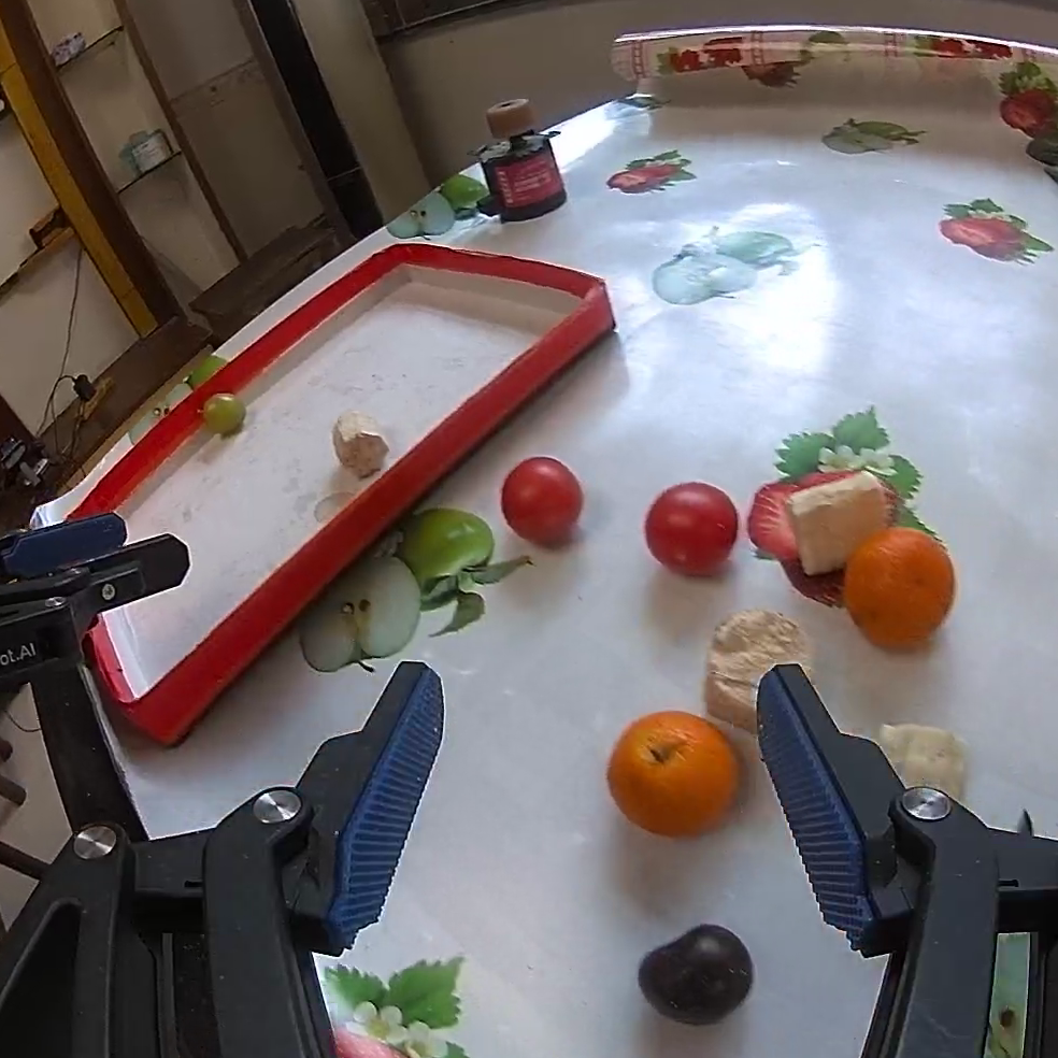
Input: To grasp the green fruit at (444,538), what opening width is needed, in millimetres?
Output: 41
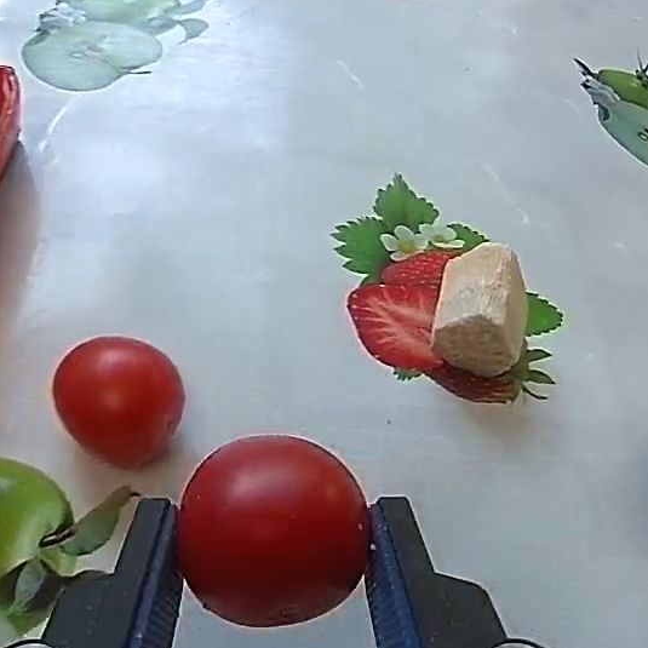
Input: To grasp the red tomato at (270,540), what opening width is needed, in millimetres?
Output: 29
